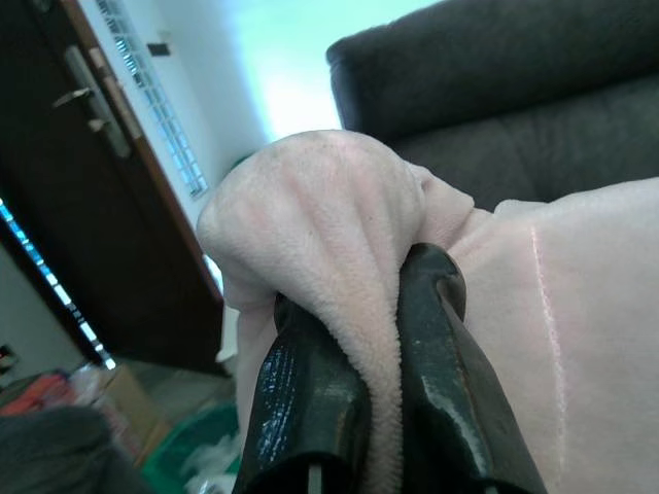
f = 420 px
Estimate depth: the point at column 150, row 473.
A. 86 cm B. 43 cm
A
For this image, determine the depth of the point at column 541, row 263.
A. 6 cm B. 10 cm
B
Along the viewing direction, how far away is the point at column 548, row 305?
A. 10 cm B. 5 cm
A
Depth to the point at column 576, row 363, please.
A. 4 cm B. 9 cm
B
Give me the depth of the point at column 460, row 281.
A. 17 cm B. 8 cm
B
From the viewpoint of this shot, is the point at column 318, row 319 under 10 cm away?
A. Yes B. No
A
